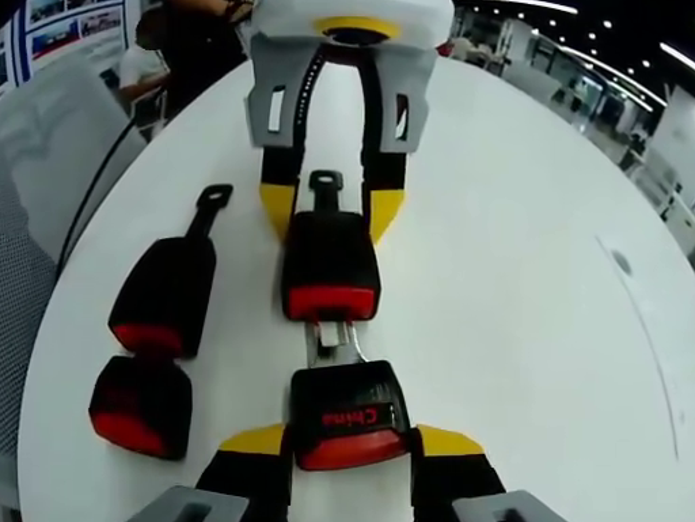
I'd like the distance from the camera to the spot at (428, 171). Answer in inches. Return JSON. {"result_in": 11.4}
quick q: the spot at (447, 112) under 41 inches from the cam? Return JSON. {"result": true}
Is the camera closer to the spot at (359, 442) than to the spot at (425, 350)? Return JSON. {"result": true}
